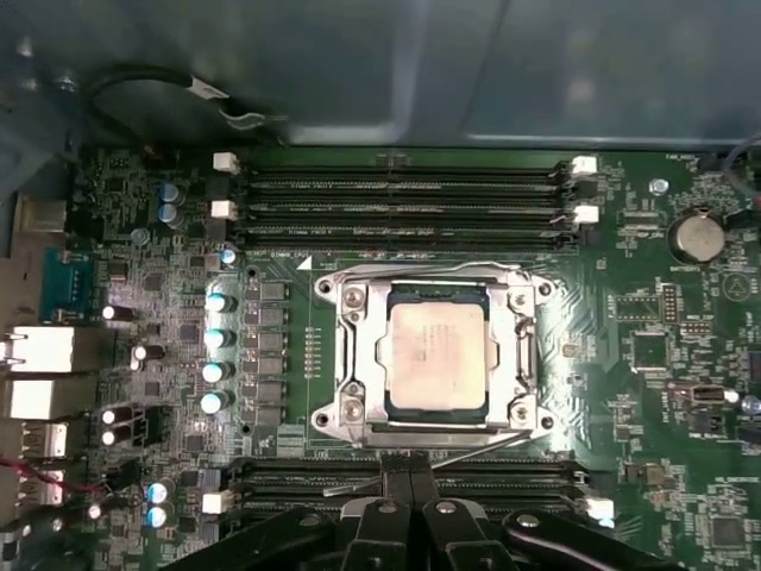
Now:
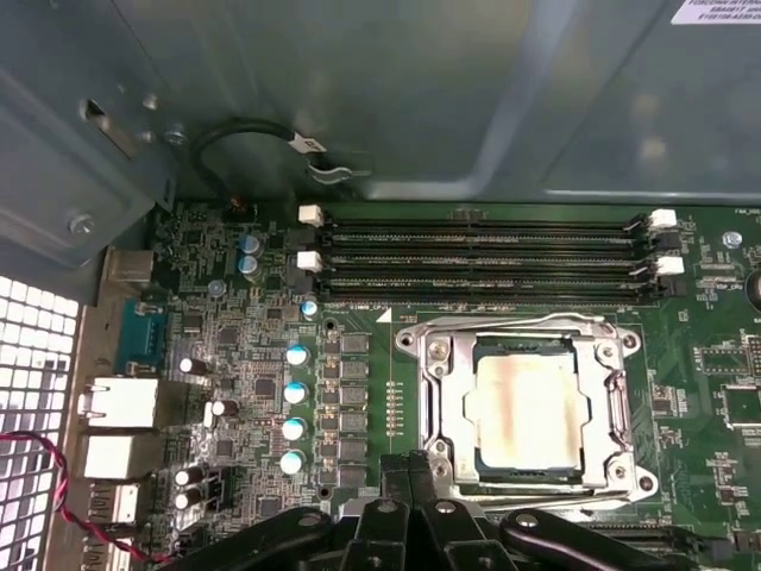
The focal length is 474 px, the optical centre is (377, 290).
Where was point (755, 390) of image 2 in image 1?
[663, 336]
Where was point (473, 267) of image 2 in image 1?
[393, 214]
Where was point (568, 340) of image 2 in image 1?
[483, 288]
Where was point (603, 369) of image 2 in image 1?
[515, 316]
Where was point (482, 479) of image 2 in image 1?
[391, 419]
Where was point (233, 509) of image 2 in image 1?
[162, 444]
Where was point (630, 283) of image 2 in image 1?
[551, 231]
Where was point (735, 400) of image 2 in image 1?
[642, 345]
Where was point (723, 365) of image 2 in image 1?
[635, 313]
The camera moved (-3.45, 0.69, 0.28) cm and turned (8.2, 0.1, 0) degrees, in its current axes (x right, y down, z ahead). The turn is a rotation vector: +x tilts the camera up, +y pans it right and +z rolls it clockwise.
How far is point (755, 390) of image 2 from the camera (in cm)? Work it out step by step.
Match in image 1: (663, 336)
Lens distortion: small
With the camera's turn undone = (663, 336) rotated by (-8.2, -0.1, 0) degrees = (669, 406)
Parallax in x = 669 - 755 = -86 px
Pixels from centre = 669 - 377 = 292 px
Depth = (focal length * move right - pixels from centre * move ahead) / parallax = (474 * (-3.45) - 292 * 0.28) / (-86) = (-1635.3 - 81.76) / (-86) = -1717.06 / (-86) = 20.0 cm
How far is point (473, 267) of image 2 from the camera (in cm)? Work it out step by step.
Match in image 1: (393, 214)
Lens distortion: small
With the camera's turn undone = (393, 214) rotated by (-8.2, -0.1, 0) degrees = (392, 282)
Parallax in x = 392 - 473 = -81 px
Pixels from centre = 392 - 377 = 15 px
Depth = (focal length * move right - pixels from centre * move ahead) / parallax = (474 * (-3.45) - 15 * 0.28) / (-81) = (-1635.3 - 4.2) / (-81) = -1639.5 / (-81) = 20.2 cm
